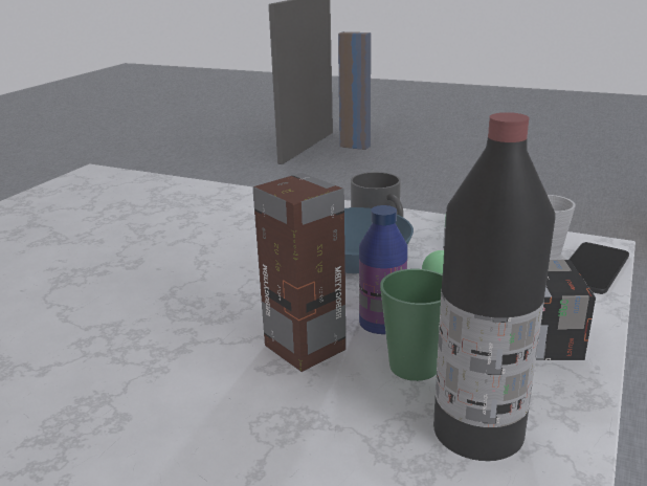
Q1. how far between the bottle at (378, 263) and the cup at (411, 322)
Use m.
A1. Best guess: 0.108 m.

Q2. How far off is the point at (393, 366) from whoever took this picture (m)?
A2. It's 0.728 m away.

Q3. Need depth of the phone at (599, 265) from the camera. Use m.
A3. Roughly 0.938 m.

